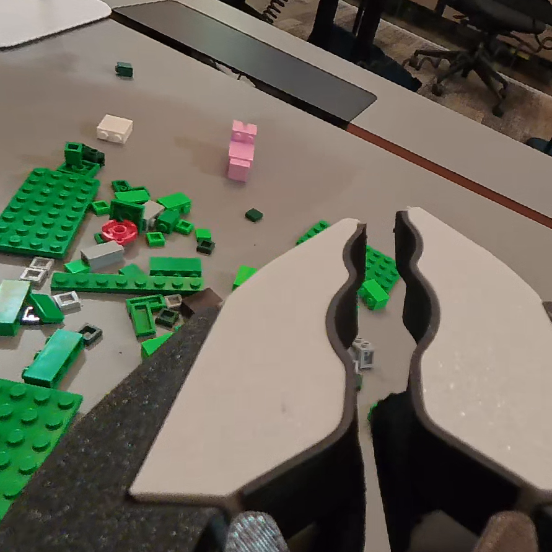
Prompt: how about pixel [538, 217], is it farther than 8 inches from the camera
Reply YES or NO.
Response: YES

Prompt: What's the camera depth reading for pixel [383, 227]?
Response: 13.6 inches

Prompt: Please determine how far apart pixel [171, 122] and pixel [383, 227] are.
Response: 6.8 inches

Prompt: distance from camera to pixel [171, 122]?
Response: 15.2 inches

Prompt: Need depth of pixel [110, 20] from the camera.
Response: 19.7 inches

